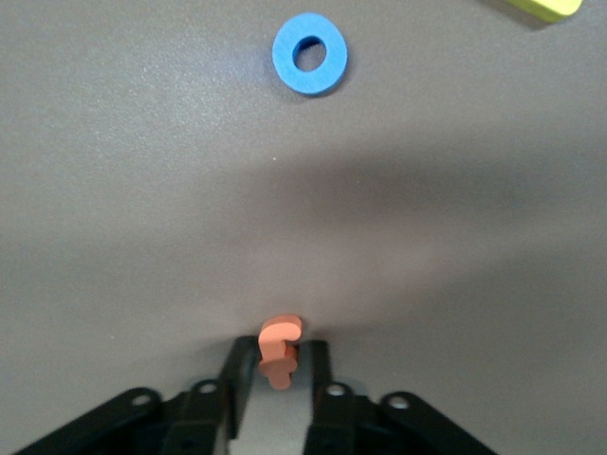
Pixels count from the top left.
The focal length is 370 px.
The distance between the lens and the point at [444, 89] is 12.8 centimeters.
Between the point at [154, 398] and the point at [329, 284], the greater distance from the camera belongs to the point at [329, 284].
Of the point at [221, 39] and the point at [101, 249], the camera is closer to the point at [221, 39].
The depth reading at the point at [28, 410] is 17.0 centimeters.
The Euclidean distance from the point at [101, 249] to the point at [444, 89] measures 14.6 centimeters.
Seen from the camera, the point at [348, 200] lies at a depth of 13.9 centimeters.
